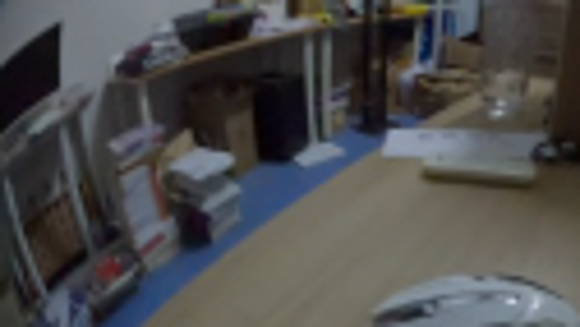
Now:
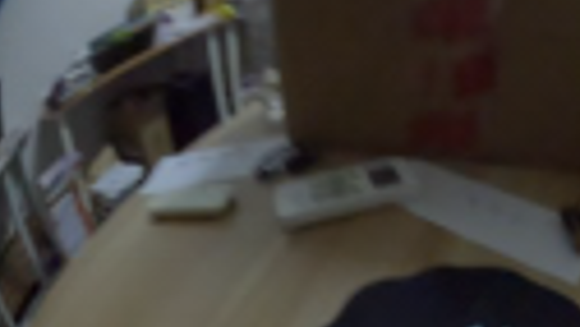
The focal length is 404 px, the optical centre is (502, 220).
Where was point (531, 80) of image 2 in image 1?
out of view
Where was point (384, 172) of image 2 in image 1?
out of view
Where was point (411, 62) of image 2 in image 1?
out of view
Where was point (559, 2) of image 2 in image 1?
out of view
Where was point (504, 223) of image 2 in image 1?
out of view
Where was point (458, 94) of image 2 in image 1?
out of view
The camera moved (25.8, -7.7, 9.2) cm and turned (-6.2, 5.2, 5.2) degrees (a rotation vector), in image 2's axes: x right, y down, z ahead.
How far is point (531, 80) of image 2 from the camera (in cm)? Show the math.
Match in image 1: out of view, so can't triangulate
Estimated depth ≈ 36.9 cm
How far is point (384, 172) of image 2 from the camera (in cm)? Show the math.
Match in image 1: out of view, so can't triangulate
Estimated depth ≈ 36.9 cm
